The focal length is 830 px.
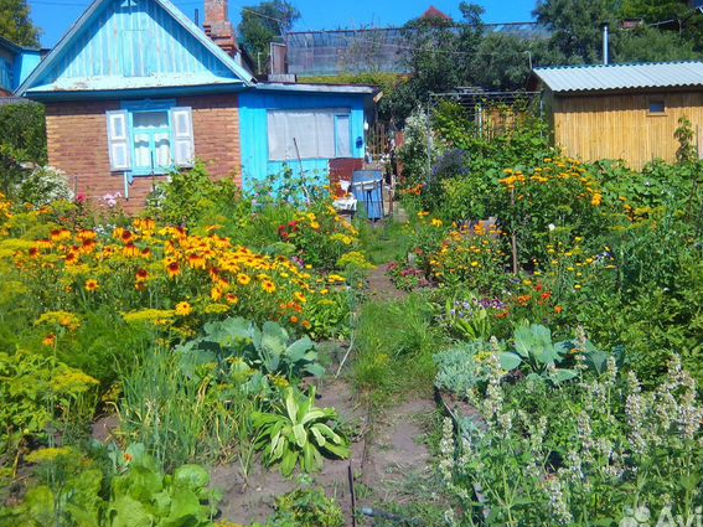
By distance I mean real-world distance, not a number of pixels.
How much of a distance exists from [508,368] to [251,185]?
10.2 meters

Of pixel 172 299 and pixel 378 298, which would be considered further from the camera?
pixel 378 298

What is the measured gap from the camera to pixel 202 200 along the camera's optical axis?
1200 cm

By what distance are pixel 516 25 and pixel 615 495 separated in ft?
115

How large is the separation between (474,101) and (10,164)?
456 inches

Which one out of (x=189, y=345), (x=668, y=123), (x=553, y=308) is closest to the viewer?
(x=189, y=345)

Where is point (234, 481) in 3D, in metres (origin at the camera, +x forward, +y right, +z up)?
(4.69, -0.66, -1.23)

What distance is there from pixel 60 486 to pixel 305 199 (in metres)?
10.1

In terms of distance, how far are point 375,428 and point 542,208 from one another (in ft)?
16.0

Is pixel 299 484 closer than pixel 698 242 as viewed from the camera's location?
Yes

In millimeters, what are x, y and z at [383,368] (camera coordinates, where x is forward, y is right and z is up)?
(6250, 242, -791)

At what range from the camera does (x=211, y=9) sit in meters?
18.5

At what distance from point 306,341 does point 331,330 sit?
62.5 inches

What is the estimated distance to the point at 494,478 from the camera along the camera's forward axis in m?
3.41

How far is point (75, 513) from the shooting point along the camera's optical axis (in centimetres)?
334

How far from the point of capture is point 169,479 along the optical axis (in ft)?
13.1

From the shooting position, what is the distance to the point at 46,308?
593 centimetres

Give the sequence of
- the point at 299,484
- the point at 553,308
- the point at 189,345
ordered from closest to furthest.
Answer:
1. the point at 299,484
2. the point at 189,345
3. the point at 553,308

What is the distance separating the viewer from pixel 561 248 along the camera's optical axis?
27.5 feet

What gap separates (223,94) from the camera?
1588cm

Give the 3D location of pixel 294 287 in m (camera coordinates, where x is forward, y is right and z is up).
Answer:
(7.17, -0.49, -0.20)

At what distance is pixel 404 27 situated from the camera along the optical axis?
31.8m

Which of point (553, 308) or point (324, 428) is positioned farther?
point (553, 308)
